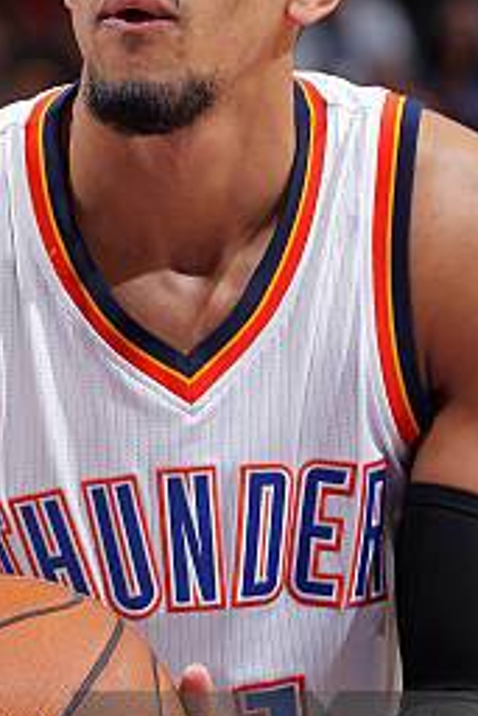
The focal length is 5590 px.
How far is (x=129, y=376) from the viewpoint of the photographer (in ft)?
25.0

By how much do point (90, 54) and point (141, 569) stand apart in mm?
724

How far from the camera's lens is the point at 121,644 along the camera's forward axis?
679 cm

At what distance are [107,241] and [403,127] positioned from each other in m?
0.47

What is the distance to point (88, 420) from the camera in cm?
763

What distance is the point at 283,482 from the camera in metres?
7.60

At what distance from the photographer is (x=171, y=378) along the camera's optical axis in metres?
7.63

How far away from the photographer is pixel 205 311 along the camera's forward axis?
7.70 m

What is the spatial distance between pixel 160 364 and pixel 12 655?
1022mm

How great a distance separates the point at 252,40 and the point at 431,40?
16217 millimetres

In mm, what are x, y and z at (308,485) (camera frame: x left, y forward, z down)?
(-95, 7608, 173)

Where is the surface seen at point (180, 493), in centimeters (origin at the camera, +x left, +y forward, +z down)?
(8, 759, 18)

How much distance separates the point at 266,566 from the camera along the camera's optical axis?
7.62 meters

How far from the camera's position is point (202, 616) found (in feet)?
25.0

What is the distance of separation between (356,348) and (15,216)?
0.51 metres

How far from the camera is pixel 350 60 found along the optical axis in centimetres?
2273

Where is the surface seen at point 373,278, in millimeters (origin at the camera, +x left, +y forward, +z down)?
(-182, 7607, -108)

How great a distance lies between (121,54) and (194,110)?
6.8 inches
